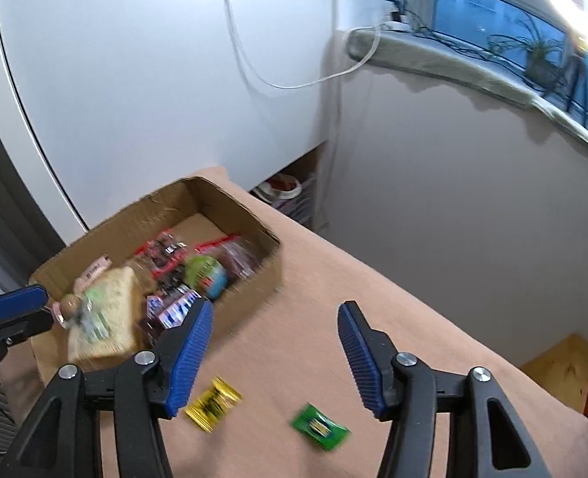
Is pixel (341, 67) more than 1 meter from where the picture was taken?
no
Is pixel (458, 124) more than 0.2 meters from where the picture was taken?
yes
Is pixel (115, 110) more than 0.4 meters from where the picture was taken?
no
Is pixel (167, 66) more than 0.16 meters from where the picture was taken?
yes
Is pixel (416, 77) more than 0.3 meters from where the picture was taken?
yes
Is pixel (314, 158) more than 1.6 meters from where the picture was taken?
no
